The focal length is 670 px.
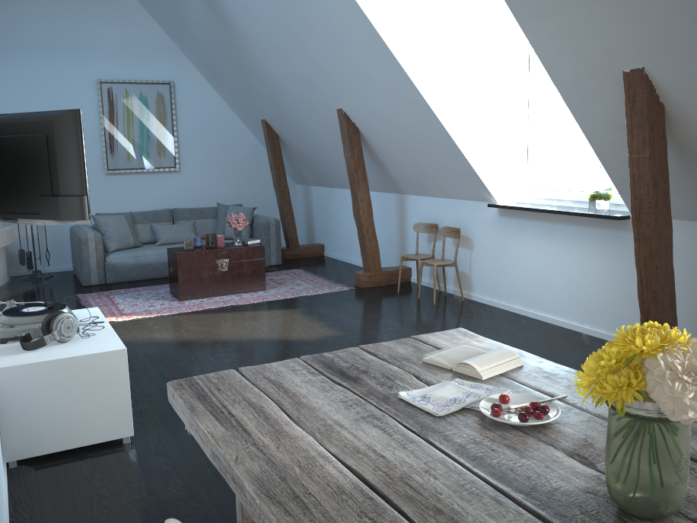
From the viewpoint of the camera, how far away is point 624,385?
1197 mm

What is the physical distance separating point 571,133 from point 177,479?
18.0m

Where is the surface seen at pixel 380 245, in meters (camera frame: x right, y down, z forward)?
(0.37, -0.19, 7.99)

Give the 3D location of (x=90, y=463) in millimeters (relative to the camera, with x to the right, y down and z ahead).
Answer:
(-1255, 980, 3284)

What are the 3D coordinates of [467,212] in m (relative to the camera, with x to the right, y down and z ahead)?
(1.14, -0.46, 6.43)

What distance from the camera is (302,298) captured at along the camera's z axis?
22.1 feet

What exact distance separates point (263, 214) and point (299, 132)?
1984 millimetres

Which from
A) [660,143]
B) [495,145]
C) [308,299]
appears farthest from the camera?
[308,299]

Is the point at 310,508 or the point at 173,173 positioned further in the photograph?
the point at 173,173

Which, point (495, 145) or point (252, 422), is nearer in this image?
point (252, 422)

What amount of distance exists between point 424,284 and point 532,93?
439 centimetres

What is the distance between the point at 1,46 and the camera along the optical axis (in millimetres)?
8032

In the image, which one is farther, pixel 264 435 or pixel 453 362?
pixel 453 362

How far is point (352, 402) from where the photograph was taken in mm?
1878

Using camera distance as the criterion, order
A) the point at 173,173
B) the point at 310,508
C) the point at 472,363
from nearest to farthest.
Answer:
the point at 310,508 → the point at 472,363 → the point at 173,173

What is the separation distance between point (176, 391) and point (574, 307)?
160 inches

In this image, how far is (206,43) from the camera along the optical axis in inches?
318

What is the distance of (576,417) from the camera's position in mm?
1727

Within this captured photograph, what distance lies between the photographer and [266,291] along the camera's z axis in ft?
23.4

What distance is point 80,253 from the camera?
298 inches

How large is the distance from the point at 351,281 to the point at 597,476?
6137mm

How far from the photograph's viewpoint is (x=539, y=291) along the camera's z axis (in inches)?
223

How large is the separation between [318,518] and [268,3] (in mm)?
5680
